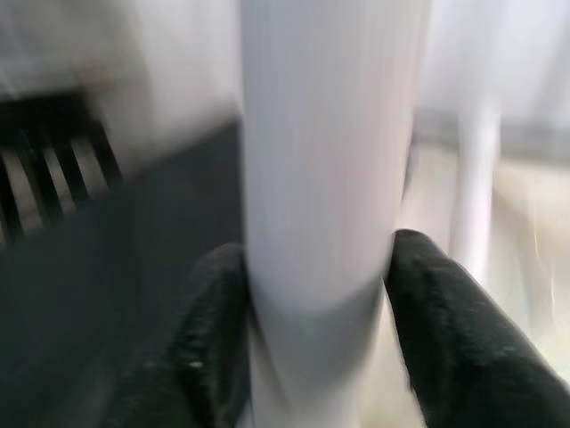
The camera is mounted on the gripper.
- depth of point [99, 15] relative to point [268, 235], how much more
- approx. 30.1 inches
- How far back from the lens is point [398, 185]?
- approx. 2.8 inches
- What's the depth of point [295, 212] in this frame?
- approx. 2.6 inches
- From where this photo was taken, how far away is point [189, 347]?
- approx. 2.4 inches
